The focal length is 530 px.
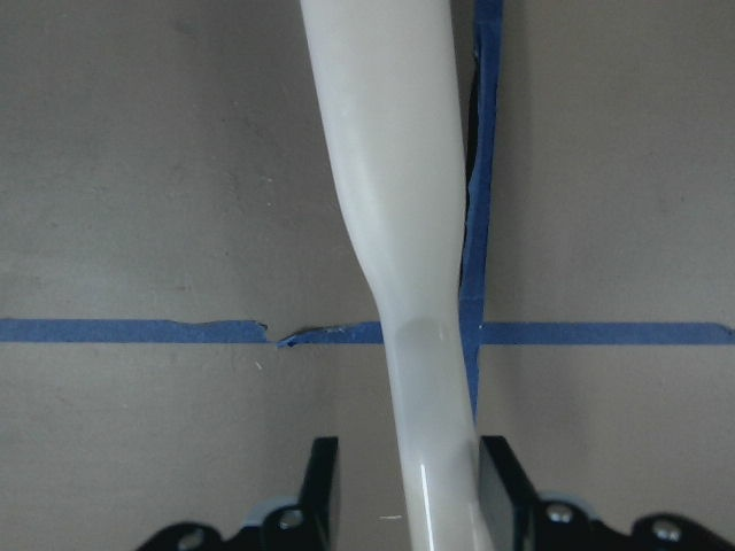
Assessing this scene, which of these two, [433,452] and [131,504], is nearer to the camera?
[433,452]

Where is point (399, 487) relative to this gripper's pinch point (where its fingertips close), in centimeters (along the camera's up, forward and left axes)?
(-3.7, 7.8, 0.0)

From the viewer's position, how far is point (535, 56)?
0.190 meters

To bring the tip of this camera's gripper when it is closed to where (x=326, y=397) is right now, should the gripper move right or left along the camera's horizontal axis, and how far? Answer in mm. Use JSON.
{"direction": "left", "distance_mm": 31}

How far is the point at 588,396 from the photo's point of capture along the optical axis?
0.744 feet

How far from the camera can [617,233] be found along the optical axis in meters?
0.208

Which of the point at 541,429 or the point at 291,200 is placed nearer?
the point at 291,200

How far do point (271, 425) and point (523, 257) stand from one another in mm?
127

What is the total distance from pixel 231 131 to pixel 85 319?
9.8cm

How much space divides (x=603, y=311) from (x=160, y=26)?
0.656 feet

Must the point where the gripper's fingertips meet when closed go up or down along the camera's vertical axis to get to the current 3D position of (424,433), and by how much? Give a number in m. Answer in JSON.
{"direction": "up", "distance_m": 0.018}

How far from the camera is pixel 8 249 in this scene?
0.207 meters

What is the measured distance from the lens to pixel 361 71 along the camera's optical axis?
0.417ft

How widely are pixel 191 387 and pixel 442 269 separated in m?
0.139

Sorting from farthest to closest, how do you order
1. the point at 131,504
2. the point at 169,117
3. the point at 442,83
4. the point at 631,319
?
the point at 131,504 > the point at 631,319 > the point at 169,117 > the point at 442,83

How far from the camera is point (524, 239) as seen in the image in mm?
208

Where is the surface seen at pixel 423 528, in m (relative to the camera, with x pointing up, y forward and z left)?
(-0.068, 0.140, -0.013)

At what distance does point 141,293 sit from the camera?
212mm

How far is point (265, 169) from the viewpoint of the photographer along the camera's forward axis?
0.200m

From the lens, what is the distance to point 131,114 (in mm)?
194

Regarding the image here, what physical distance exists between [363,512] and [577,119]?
7.46 inches

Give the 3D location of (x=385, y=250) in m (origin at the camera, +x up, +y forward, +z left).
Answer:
(0.005, 0.132, -0.003)

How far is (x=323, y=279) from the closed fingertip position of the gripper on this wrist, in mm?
83

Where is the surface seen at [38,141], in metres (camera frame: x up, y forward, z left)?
(0.048, 0.196, 0.125)

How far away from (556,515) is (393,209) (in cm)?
7.6

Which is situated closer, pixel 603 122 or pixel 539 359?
pixel 603 122

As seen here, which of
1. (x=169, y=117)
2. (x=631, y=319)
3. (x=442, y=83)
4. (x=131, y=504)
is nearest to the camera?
(x=442, y=83)
